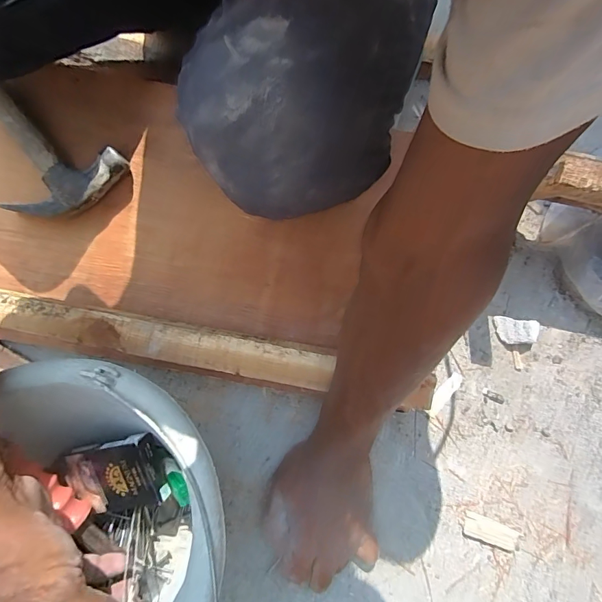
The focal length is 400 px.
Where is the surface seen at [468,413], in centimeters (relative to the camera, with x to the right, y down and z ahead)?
(19.8, 13.3, 47.8)

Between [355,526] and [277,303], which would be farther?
[277,303]

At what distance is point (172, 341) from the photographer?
1.323ft

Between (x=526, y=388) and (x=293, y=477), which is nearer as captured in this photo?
(x=293, y=477)

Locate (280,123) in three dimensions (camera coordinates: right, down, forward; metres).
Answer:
(-0.011, -0.094, 0.213)

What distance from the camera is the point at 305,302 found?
1.513 ft

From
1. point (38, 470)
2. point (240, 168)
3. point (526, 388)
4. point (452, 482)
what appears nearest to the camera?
point (240, 168)

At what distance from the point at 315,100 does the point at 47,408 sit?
1.058ft

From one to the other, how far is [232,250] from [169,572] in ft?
1.096

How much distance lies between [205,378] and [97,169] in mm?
254

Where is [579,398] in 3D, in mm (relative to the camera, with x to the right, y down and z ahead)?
(340, 120, 495)

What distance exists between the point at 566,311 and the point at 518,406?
0.498ft

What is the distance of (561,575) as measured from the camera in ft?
1.386

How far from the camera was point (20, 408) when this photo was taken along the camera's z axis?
1.092ft

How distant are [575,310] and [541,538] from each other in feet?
0.930

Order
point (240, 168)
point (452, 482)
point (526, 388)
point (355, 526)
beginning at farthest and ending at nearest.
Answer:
point (526, 388)
point (452, 482)
point (355, 526)
point (240, 168)

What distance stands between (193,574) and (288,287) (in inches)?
10.98

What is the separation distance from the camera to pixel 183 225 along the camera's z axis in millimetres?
449

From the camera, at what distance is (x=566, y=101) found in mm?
160

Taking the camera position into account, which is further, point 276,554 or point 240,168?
point 276,554

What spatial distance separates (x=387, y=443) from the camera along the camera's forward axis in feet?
1.520

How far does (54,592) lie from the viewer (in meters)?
0.245

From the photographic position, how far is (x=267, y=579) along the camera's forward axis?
0.405 meters
